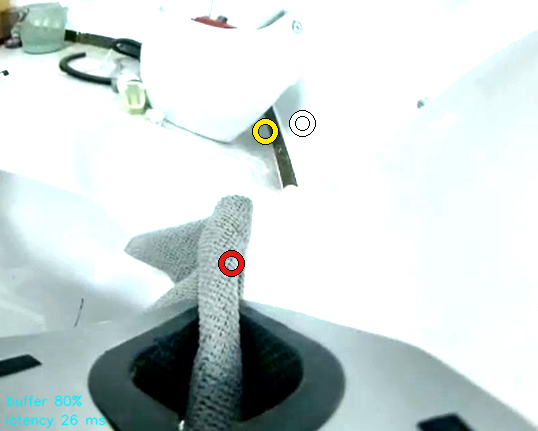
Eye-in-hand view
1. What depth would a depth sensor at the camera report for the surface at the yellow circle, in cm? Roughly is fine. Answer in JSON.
{"estimate_cm": 127}
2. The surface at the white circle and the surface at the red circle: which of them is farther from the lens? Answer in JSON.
{"estimate": "surface at the white circle"}
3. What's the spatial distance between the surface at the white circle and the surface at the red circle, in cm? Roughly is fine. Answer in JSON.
{"estimate_cm": 103}
